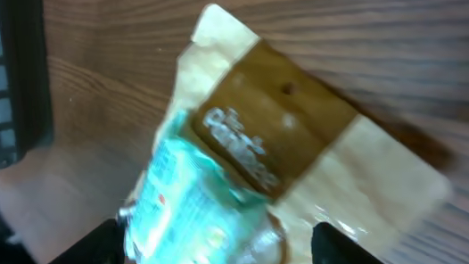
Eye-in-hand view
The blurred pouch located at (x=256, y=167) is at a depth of 5.8 inches.
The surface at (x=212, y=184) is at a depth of 5.4 inches.
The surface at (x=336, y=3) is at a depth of 5.3 inches.
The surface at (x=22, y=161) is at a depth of 18.8 inches.
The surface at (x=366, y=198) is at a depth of 4.9 inches.
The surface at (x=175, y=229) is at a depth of 6.0 inches.
